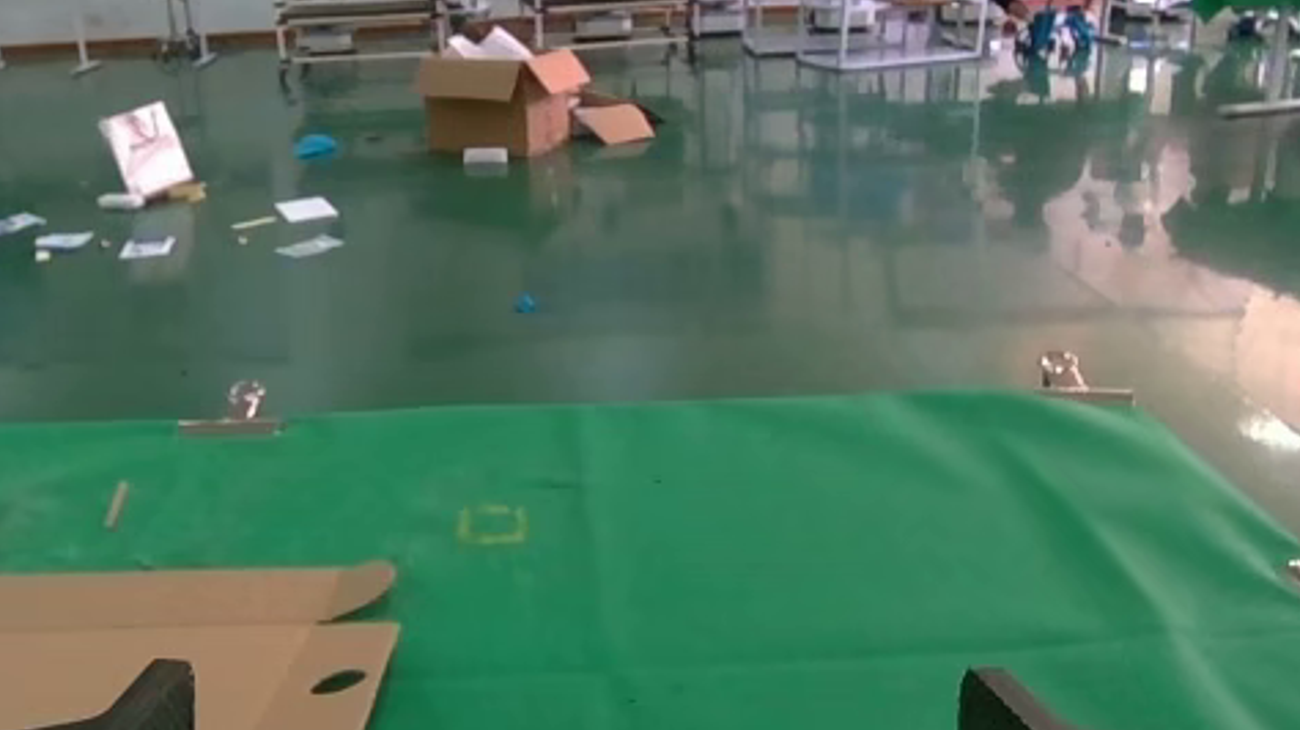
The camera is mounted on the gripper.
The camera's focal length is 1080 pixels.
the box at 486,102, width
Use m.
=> 0.35 meters.
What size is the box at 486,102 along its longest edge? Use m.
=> 0.58 meters.
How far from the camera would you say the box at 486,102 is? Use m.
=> 4.27 meters.
